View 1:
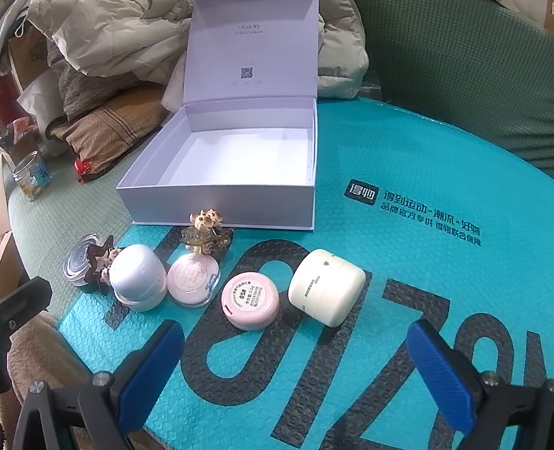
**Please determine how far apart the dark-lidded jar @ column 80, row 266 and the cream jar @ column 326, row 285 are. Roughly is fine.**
approximately 25 centimetres

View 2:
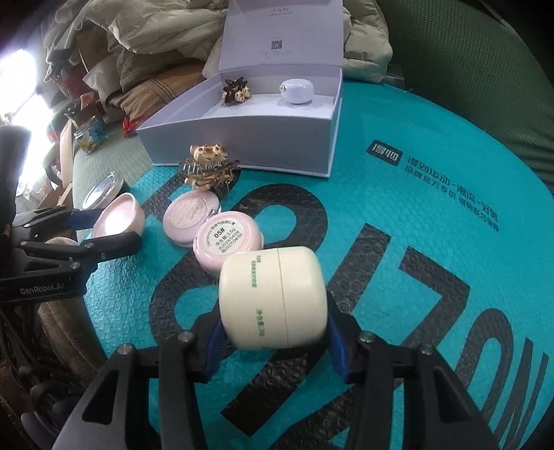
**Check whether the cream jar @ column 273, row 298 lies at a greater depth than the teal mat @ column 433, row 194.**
no

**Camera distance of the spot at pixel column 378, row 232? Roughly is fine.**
approximately 15 centimetres

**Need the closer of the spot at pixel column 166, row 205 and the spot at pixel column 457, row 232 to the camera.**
the spot at pixel column 457, row 232

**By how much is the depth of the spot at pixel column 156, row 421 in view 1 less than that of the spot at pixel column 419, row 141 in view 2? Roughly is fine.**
5 centimetres

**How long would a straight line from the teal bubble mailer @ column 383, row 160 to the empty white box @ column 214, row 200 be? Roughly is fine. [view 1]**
approximately 25 centimetres

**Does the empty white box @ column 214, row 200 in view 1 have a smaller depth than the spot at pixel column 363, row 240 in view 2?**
no

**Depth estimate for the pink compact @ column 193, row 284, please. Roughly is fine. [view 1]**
approximately 23 centimetres

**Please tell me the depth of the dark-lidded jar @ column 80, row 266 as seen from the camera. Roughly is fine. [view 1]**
approximately 23 centimetres

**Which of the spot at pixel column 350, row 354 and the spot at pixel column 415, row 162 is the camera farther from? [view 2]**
the spot at pixel column 415, row 162

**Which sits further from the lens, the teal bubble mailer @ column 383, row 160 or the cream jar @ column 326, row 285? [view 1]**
the teal bubble mailer

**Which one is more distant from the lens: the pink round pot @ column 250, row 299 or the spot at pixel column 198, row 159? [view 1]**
the spot at pixel column 198, row 159

